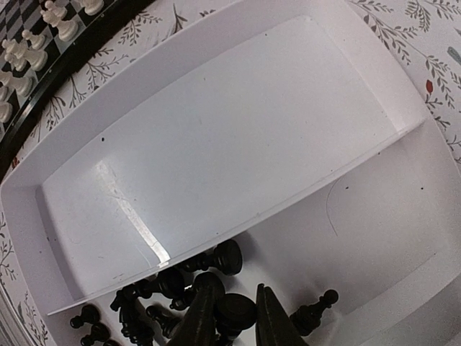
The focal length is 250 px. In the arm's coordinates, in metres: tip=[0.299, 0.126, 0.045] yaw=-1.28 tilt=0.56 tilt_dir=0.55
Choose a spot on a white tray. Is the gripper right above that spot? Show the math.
White tray: pixel (204, 140)
Where the gripper would land: (234, 297)
Error right in the image ~ -0.023 m
Error up in the image ~ 0.075 m
Image right, in the arm's axes = (cos(yaw), sin(yaw)) = (cos(-1.28), sin(-1.28)) = (0.287, -0.958)
Image up, in the arm's axes = (-sin(yaw), cos(yaw)) = (0.958, 0.287)
Move = error right * image right + error up * image up = -0.023 * (0.287, -0.958) + 0.075 * (0.958, 0.287) = (0.065, 0.044) m
Target = tip + move = (0.299, 0.126) + (0.065, 0.044) = (0.364, 0.170) m
Length of the move = sqrt(0.065**2 + 0.044**2) = 0.078 m
Lined up (within 0.02 m)? 0.078 >= 0.02, so no
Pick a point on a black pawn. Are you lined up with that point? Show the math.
Black pawn: pixel (90, 315)
Where the gripper would land: (234, 297)
Error right in the image ~ -0.114 m
Error up in the image ~ -0.046 m
Image right, in the arm's axes = (cos(yaw), sin(yaw)) = (cos(-1.28), sin(-1.28)) = (0.287, -0.958)
Image up, in the arm's axes = (-sin(yaw), cos(yaw)) = (0.958, 0.287)
Move = error right * image right + error up * image up = -0.114 * (0.287, -0.958) + (-0.046) * (0.958, 0.287) = (-0.077, 0.096) m
Target = tip + move = (0.299, 0.126) + (-0.077, 0.096) = (0.222, 0.222) m
Length of the move = sqrt((-0.077)**2 + 0.096**2) = 0.123 m
Lined up (within 0.02 m)? 0.123 >= 0.02, so no
